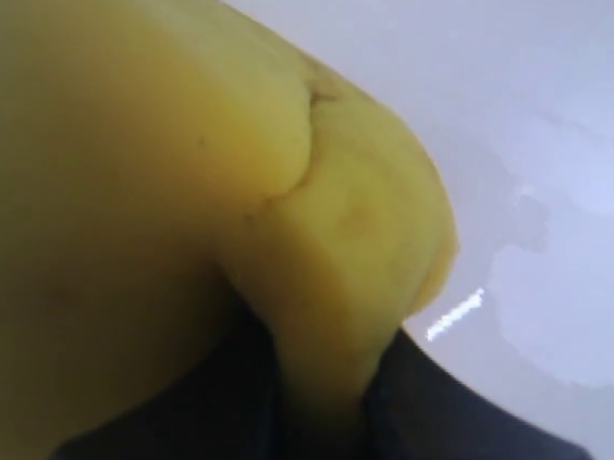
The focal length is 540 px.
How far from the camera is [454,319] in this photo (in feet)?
0.485

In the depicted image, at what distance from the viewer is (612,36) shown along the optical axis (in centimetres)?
12.4

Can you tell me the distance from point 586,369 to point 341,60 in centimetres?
10.6

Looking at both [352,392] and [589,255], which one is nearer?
[352,392]

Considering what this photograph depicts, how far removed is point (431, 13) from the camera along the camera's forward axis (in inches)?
4.97

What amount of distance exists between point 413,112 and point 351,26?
0.026 meters

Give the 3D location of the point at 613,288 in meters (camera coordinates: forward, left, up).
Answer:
(0.141, -0.079, -0.015)

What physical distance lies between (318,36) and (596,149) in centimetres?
7.4

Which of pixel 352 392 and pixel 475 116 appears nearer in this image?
pixel 352 392

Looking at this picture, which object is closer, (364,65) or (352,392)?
(352,392)

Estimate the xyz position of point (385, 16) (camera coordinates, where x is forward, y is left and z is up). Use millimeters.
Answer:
(127, -19, 52)

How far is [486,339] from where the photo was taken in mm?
149

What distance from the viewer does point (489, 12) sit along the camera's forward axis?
125 millimetres

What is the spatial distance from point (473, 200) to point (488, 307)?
3.0 centimetres

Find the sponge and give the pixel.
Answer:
[181,177]

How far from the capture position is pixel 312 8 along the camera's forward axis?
0.128m

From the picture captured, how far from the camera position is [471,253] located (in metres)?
0.142

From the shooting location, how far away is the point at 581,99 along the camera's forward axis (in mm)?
129
